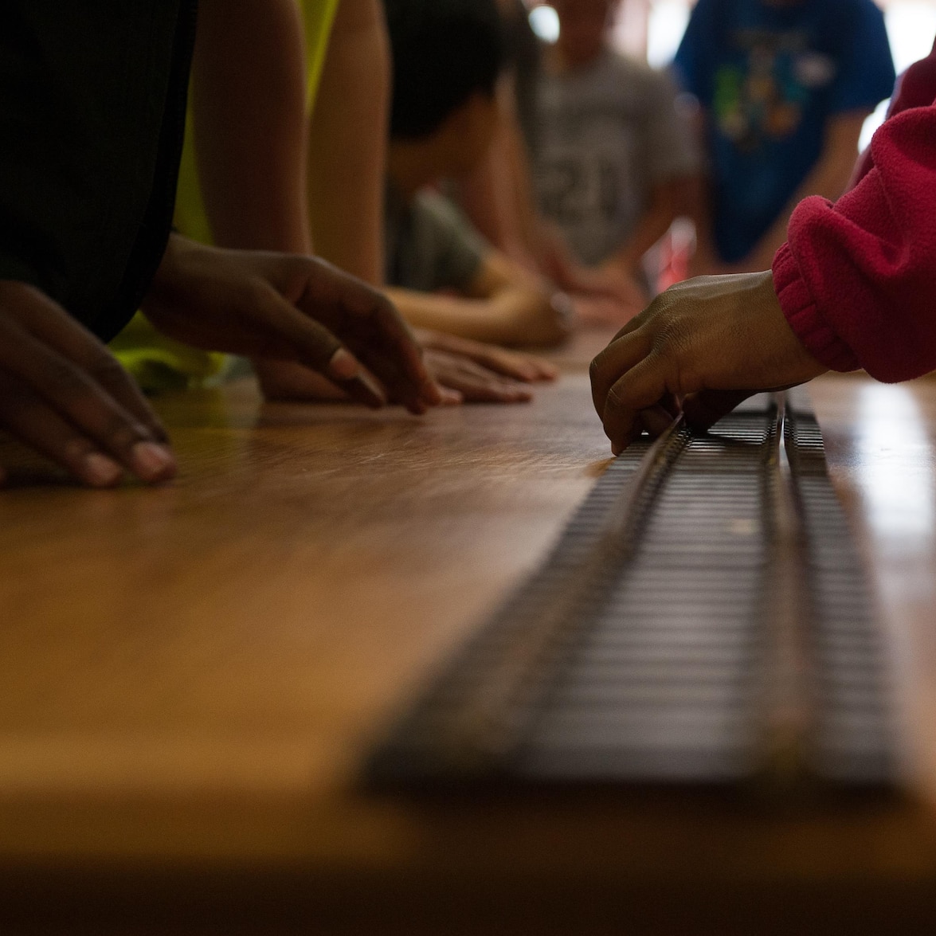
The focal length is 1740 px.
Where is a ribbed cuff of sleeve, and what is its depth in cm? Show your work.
Position in the image: (807, 314)
Edges: (773, 256), (840, 370)
Apparent size = √((840 − 773)² + (370 − 256)²) = 132 px
Real size ≈ 5.6 cm
Depth = focal length × real size / apparent size = 1740 × 5.6 / 132 = 73.8 cm
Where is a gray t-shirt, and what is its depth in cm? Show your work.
Position in the image: (606, 150)
Edges: (577, 258), (628, 60)
Apparent size = √((628 − 577)² + (258 − 60)²) = 204 px
Real size ≈ 34.0 cm
Depth = focal length × real size / apparent size = 1740 × 34.0 / 204 = 290.0 cm
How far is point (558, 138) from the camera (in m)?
2.938
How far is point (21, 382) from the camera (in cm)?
70.0
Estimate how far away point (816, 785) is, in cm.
43.5
